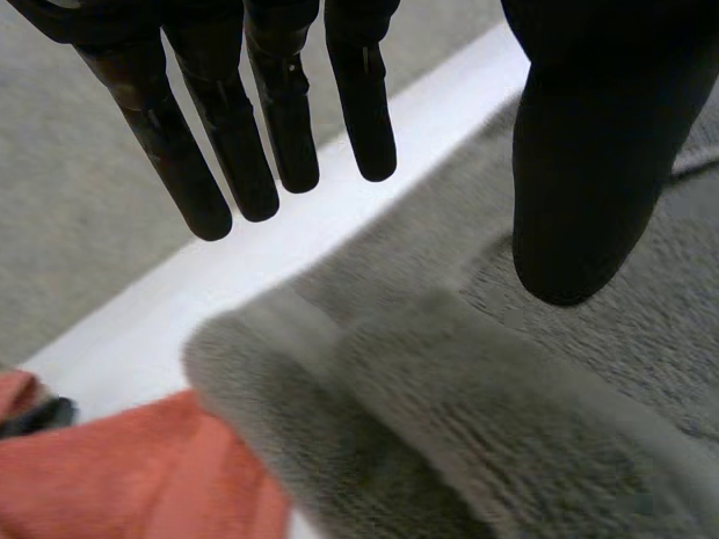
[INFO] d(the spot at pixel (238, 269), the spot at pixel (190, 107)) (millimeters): 286
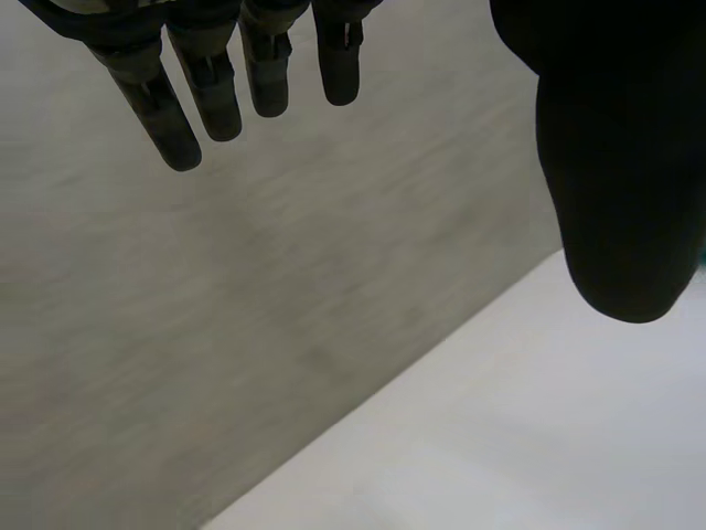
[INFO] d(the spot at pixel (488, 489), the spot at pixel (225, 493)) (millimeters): 391
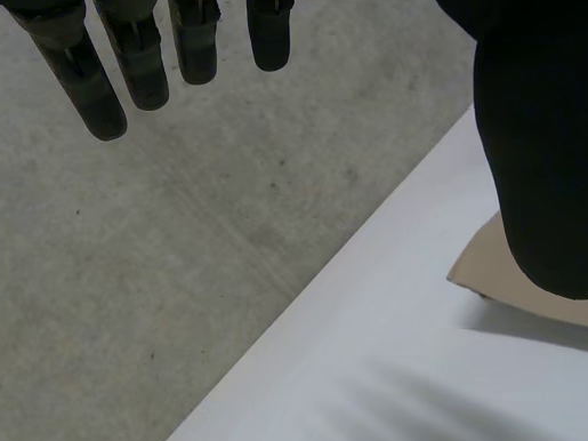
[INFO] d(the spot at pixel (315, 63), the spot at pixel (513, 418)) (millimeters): 630
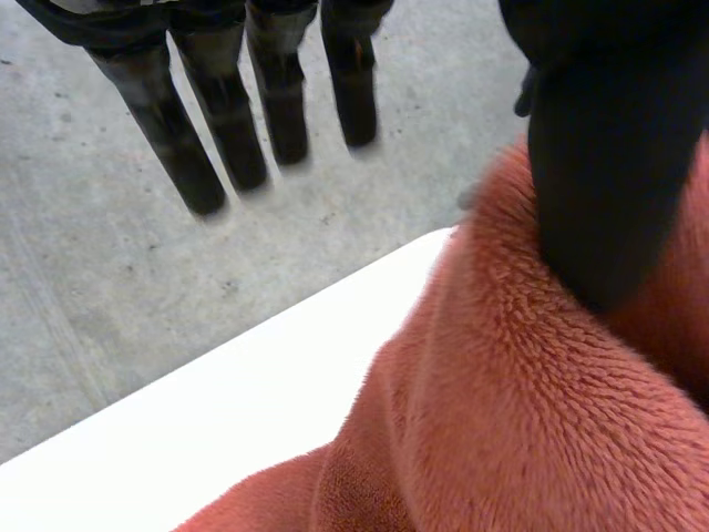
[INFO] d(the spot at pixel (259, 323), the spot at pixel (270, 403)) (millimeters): 310
